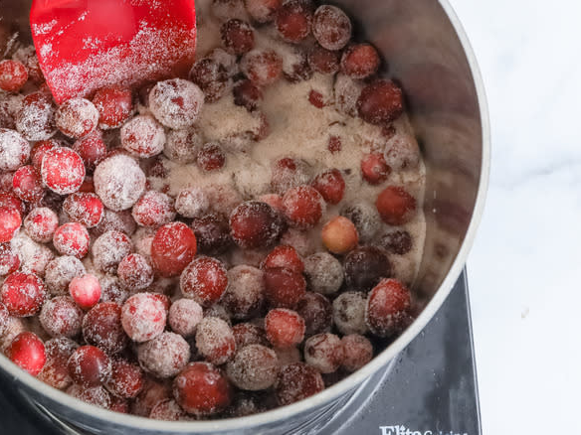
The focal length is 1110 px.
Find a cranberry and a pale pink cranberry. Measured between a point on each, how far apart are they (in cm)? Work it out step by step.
Cranberry: pixel (202, 389), depth ≈ 31.2 cm
Pale pink cranberry: pixel (254, 367), depth ≈ 31.9 cm
Offset in the image plane ≈ 1.6 cm
Depth offset = 31.9 − 31.2 = 0.7 cm
Distance = √(offset in the image plane² + depth offset²) = √(1.6² + 0.7²) = 1.7 cm
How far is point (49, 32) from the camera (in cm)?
35.3
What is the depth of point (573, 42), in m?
0.413
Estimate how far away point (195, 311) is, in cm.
33.0
